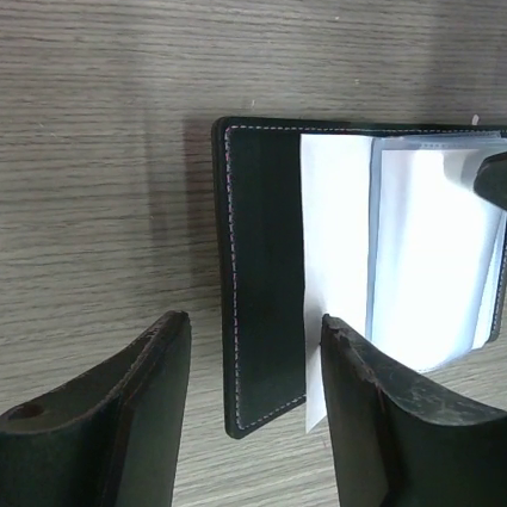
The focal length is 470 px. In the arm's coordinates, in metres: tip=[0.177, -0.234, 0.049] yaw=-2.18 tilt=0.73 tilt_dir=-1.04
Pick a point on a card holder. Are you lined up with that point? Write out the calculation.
Card holder: at (257, 149)
Where the gripper would land, going straight down: (254, 328)
Offset right in the picture ≈ 0.001 m
Offset up in the picture ≈ 0.054 m
Picture right, in the arm's axes = (cos(yaw), sin(yaw)) = (cos(-2.18), sin(-2.18)) = (-0.572, -0.820)
Picture up, in the arm's axes = (-sin(yaw), cos(yaw)) = (0.820, -0.572)
Move = offset right × picture right + offset up × picture up = 0.001 × (-0.572, -0.820) + 0.054 × (0.820, -0.572) = (0.044, -0.032) m
New position = tip + move = (0.177, -0.234) + (0.044, -0.032) = (0.221, -0.266) m
Length of the move = √(0.044² + (-0.032)²) = 0.054 m
Lined up (within 0.02 m)? 0.054 ≥ 0.02, so no
